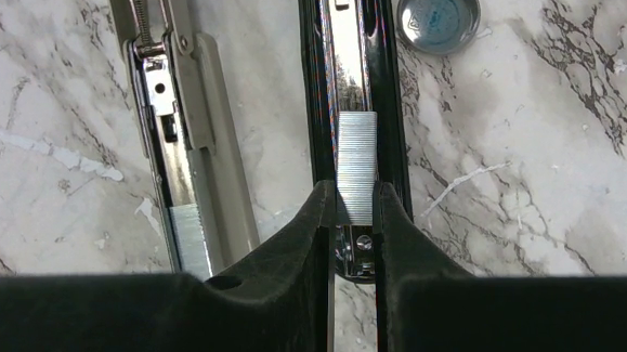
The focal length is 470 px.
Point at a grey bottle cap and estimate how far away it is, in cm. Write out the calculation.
Pixel: (439, 1)
Edges: (397, 13), (479, 13)
Size in the image = 479 − 397 = 82 px
Real size ≈ 3.1 cm
Distance from the camera = focal length × real size / size in the image = 470 × 3.1 / 82 = 17.8 cm
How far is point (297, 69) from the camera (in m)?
0.203
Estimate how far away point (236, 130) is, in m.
0.206
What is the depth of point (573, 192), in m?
0.204
